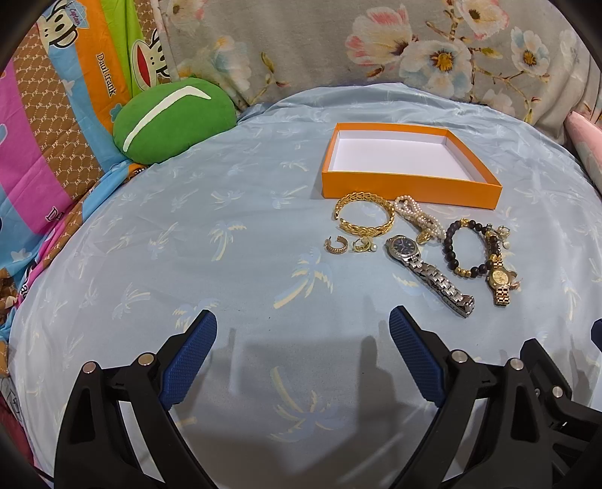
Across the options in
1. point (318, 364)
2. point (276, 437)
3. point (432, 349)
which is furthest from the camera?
point (318, 364)

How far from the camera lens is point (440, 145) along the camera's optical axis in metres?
0.331

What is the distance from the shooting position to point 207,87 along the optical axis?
52.4 centimetres

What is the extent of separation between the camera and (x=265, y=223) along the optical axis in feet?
0.745

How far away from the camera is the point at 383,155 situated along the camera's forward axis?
31.2 centimetres

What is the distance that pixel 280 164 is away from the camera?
1.088 ft

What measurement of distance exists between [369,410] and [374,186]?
0.197 m

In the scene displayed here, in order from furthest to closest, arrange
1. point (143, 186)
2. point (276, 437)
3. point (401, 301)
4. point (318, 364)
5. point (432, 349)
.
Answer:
1. point (143, 186)
2. point (401, 301)
3. point (318, 364)
4. point (276, 437)
5. point (432, 349)

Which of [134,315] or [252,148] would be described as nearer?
[134,315]

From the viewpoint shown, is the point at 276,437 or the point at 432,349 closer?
the point at 432,349

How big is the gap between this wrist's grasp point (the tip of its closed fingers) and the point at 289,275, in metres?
0.047

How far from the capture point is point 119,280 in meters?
0.198

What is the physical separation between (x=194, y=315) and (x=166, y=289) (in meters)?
0.048

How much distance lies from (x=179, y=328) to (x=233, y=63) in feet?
2.219

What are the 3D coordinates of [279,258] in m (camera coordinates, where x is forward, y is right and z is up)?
(0.190, -0.018, -0.012)

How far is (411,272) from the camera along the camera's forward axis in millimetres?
160

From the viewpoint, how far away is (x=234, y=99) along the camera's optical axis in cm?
59.0

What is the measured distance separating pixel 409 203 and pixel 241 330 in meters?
0.190

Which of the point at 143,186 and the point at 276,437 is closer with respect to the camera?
the point at 276,437

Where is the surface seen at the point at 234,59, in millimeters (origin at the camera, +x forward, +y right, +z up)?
(477, -188, 522)

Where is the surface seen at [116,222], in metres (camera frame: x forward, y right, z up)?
(0.300, -0.314, 0.038)

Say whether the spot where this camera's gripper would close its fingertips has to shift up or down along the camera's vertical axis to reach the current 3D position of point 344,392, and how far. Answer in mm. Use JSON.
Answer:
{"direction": "down", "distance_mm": 47}

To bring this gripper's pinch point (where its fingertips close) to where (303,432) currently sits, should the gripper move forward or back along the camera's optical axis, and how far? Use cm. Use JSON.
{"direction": "back", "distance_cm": 3.7}

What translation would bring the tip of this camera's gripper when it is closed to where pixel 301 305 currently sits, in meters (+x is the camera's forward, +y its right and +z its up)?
(0.024, 0.000, -0.007)

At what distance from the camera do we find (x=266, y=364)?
0.127 m

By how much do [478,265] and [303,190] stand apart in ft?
0.658
